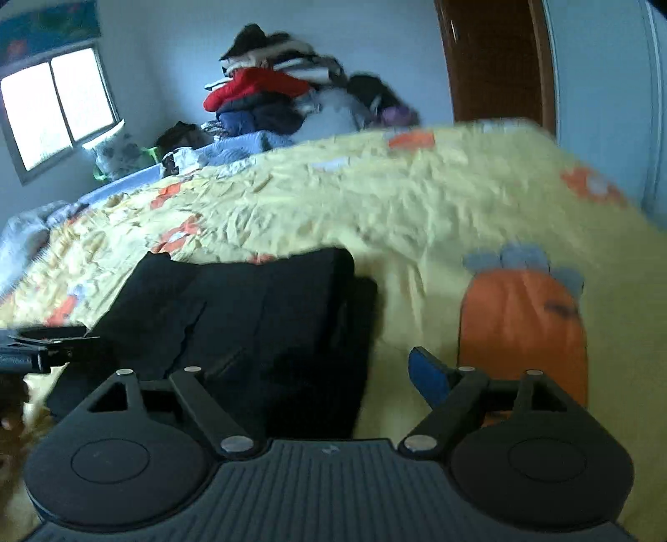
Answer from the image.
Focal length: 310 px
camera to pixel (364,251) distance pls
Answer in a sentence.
Pixel (364,251) appears at a camera distance of 0.272m.

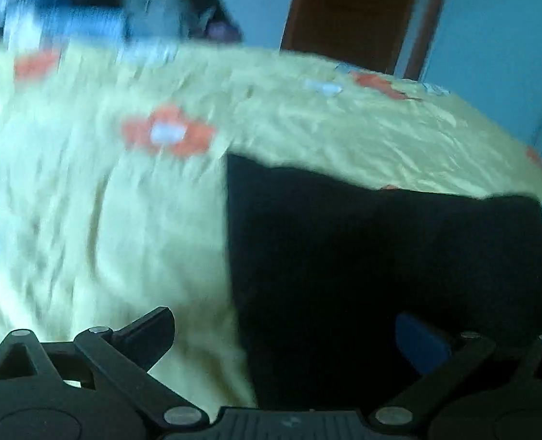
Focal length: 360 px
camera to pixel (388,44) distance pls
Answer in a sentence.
Pixel (388,44) appears at a camera distance of 2.382m.

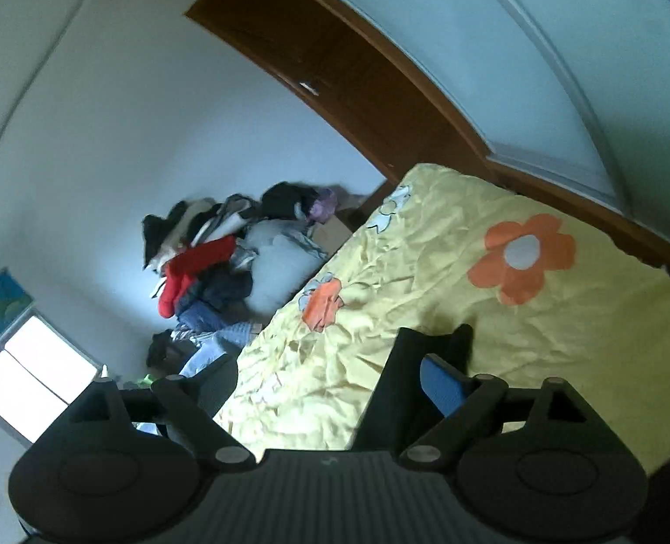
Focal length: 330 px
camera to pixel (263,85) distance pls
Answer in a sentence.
Pixel (263,85) appears at a camera distance of 2.039m.

